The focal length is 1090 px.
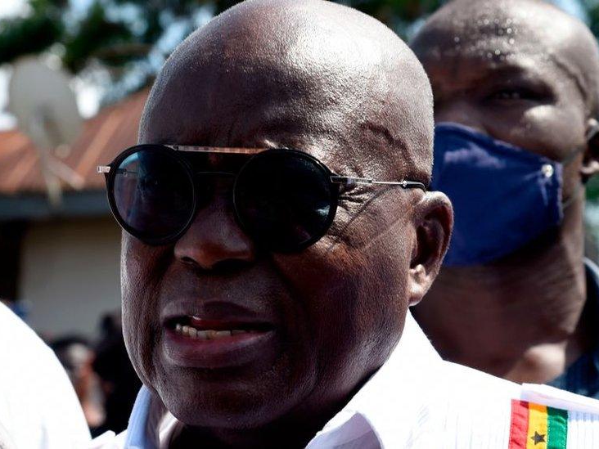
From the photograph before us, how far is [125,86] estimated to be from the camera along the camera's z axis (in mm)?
20797

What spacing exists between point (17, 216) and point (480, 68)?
909cm

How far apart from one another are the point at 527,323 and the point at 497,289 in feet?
0.41

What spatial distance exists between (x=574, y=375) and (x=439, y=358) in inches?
39.0

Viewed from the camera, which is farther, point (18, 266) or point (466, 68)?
point (18, 266)

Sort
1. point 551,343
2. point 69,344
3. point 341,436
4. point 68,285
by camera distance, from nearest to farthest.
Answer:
point 341,436
point 551,343
point 69,344
point 68,285

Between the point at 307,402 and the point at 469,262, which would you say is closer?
the point at 307,402

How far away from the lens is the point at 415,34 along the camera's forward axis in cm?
333

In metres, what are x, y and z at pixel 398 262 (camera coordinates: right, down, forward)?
(0.17, 0.06, 1.84)

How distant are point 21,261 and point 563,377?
34.3 ft

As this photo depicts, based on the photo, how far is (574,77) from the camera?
315cm

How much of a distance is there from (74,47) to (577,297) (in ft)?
58.7

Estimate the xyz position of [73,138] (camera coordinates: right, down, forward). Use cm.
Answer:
(-208, -79, 1000)

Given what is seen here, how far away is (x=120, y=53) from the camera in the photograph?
19.3 metres

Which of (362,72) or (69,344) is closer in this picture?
(362,72)

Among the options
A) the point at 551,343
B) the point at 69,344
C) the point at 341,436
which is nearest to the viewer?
the point at 341,436

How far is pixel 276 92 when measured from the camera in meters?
1.78

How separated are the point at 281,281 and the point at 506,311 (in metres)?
1.49

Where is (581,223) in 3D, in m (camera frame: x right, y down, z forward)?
(0.82, 0.00, 3.23)

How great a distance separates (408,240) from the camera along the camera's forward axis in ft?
6.20

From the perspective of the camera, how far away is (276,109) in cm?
176

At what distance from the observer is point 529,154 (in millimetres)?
3047

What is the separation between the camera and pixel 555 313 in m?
3.05
